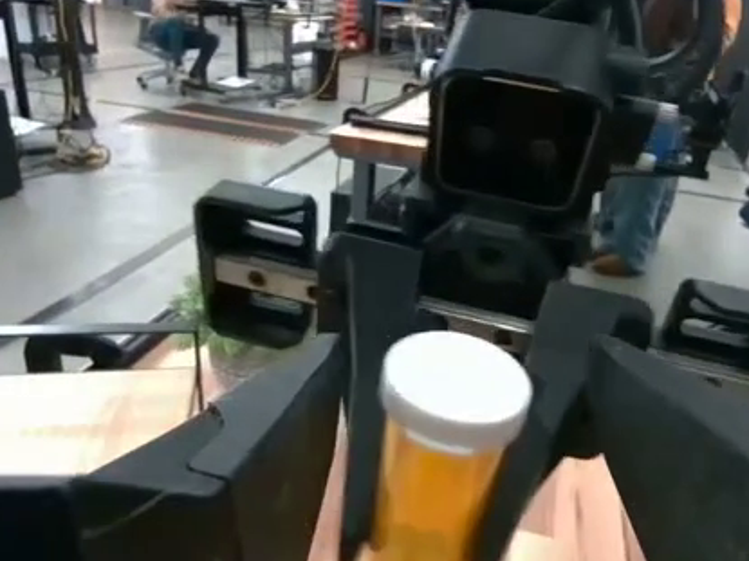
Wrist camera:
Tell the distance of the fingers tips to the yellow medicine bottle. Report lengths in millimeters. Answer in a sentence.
The yellow medicine bottle is 12 mm away.
